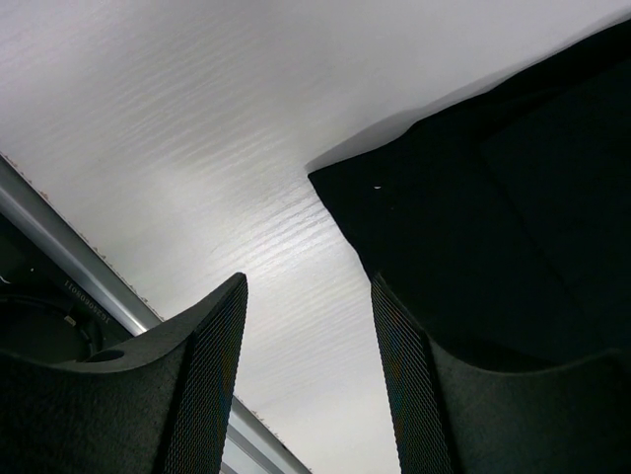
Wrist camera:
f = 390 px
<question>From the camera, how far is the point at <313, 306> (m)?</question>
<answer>0.238 meters</answer>
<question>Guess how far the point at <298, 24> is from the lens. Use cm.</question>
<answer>16.3 centimeters</answer>
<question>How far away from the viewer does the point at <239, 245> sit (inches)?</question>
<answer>8.3 inches</answer>
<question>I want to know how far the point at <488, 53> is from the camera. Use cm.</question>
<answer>17.9 centimeters</answer>
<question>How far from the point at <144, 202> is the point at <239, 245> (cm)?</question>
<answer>5.2 centimeters</answer>
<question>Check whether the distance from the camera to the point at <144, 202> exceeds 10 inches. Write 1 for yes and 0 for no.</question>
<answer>0</answer>
